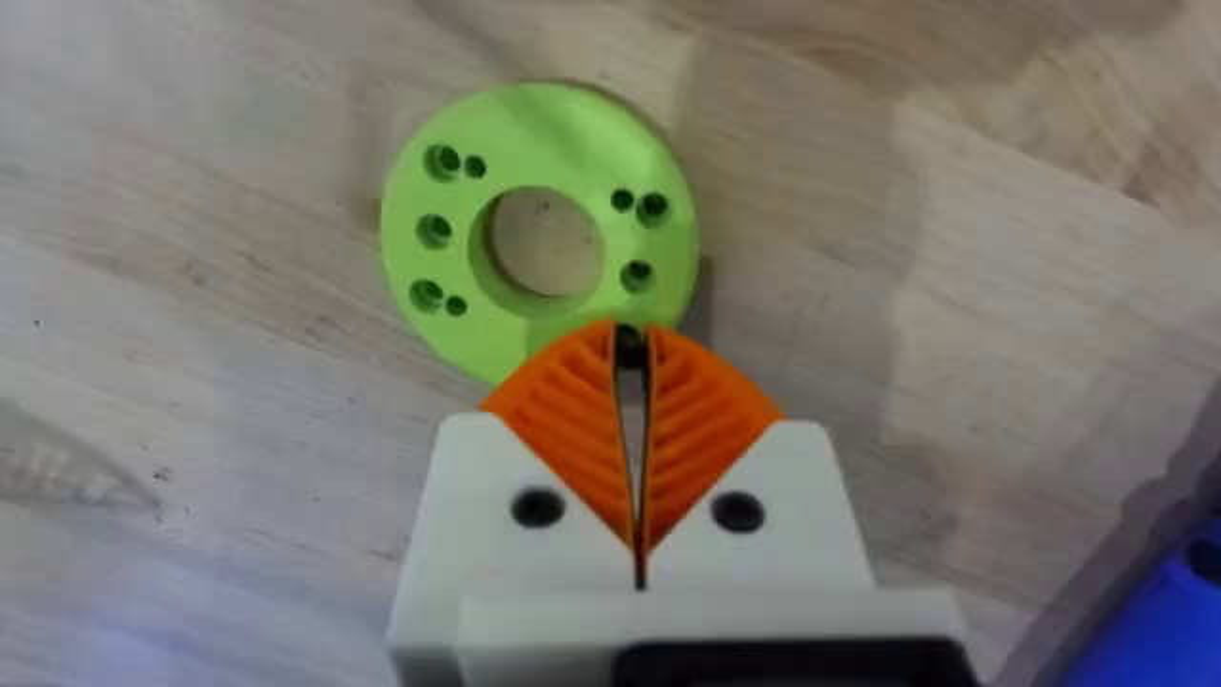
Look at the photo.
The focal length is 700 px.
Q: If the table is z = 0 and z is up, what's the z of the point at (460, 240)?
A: 0.021 metres
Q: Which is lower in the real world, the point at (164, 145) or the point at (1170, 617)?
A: the point at (164, 145)
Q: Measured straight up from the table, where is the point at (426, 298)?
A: 0.016 metres
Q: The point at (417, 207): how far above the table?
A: 0.020 metres
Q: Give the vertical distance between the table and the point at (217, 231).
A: 0.000 metres
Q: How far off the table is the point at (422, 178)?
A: 0.020 metres
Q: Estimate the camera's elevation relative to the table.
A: 0.210 metres
